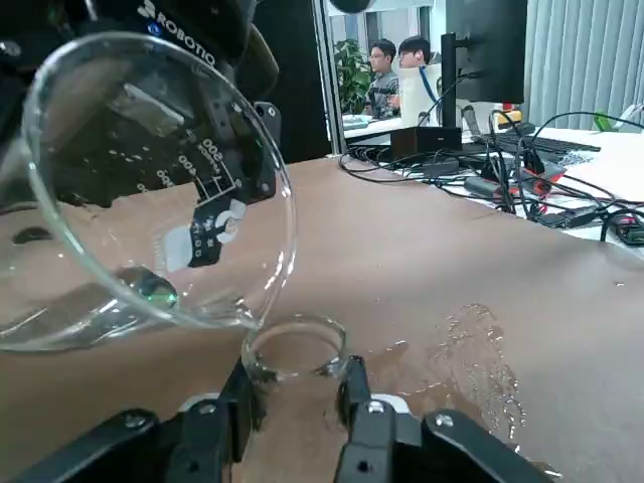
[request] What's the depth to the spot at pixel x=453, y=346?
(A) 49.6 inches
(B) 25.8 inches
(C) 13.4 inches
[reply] C
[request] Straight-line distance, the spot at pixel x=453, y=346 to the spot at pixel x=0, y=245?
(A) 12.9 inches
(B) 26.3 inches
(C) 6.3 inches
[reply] A
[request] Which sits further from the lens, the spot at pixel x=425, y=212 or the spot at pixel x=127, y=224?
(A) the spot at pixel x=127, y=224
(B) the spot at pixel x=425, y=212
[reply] B
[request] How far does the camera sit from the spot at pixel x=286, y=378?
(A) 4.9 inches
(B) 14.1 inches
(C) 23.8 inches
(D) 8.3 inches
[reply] A
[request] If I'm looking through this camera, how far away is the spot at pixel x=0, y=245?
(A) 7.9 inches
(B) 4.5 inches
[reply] A
